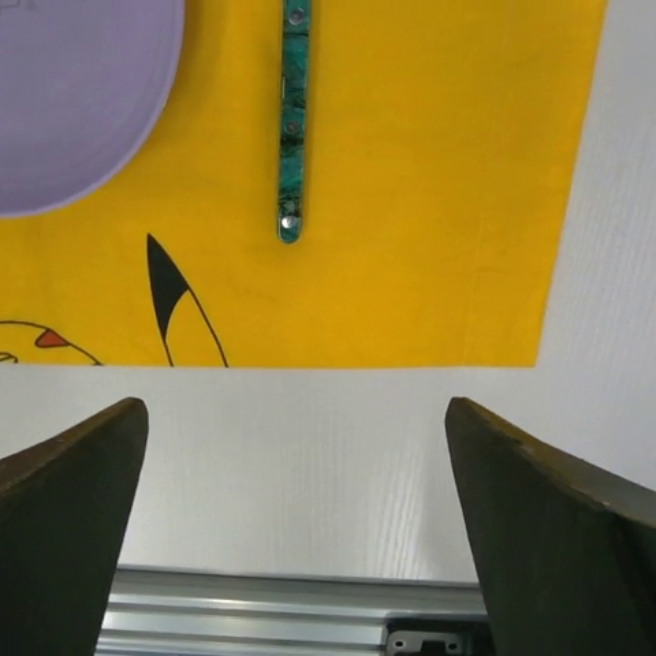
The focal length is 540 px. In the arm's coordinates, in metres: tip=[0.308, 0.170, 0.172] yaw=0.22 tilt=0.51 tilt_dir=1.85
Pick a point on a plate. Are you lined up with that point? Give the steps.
Plate: pixel (12, 103)
Spot straight below the gripper: (308, 270)
Gap right in the picture: about -0.146 m
Gap up in the picture: about 0.084 m
Picture right, in the arm's axes = (cos(yaw), sin(yaw)) = (cos(0.22), sin(0.22)) = (0.976, 0.218)
Picture up, in the arm's axes = (-sin(yaw), cos(yaw)) = (-0.218, 0.976)
Move = gap right * picture right + gap up * picture up = -0.146 * (0.976, 0.218) + 0.084 * (-0.218, 0.976) = (-0.161, 0.050) m
Target = tip + move = (0.308, 0.170) + (-0.161, 0.050) = (0.147, 0.220) m
Length of the move = sqrt((-0.161)^2 + 0.050^2) = 0.169 m
Lined up (within 0.02 m)? 0.169 >= 0.02, so no
